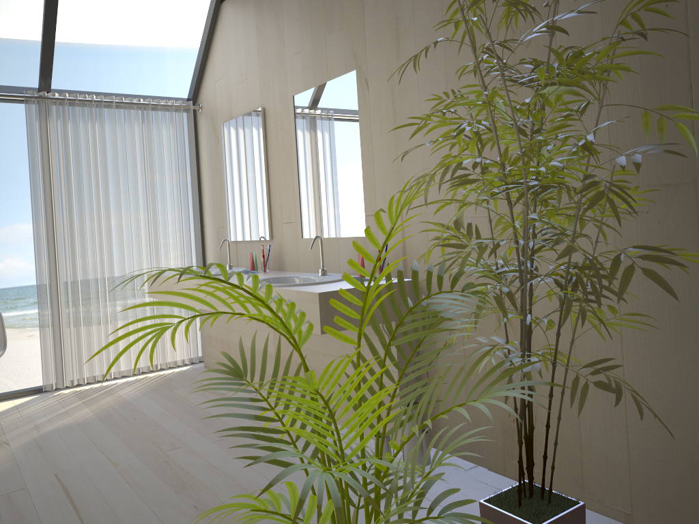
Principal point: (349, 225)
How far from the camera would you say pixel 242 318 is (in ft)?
13.4

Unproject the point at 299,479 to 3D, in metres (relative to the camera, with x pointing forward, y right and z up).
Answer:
(2.52, -0.21, -1.06)

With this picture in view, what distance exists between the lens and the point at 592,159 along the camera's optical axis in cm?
204

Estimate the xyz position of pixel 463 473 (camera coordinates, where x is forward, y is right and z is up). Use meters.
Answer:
(2.49, 0.47, -1.02)

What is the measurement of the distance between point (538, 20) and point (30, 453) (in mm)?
3086

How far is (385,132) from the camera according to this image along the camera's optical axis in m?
2.94

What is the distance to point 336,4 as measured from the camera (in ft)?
10.6

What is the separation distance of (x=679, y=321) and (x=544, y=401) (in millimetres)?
624

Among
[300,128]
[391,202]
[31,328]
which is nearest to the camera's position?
[391,202]

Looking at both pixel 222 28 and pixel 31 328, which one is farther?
pixel 31 328

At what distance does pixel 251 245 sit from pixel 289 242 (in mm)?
540

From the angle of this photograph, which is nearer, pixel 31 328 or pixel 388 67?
pixel 388 67

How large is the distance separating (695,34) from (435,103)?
3.59ft

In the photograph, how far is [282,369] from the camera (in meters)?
3.66

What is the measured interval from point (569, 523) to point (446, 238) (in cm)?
82

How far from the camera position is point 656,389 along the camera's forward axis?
1902 mm

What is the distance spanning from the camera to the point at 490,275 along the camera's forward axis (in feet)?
5.44

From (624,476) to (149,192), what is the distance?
12.4 ft

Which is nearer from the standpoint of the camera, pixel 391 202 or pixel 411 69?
pixel 391 202

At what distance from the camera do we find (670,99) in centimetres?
182

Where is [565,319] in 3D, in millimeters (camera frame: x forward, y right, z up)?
(1387, 496, -216)

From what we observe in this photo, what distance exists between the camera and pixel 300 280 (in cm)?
328

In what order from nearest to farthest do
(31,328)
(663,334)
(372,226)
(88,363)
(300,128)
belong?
(663,334), (372,226), (300,128), (88,363), (31,328)
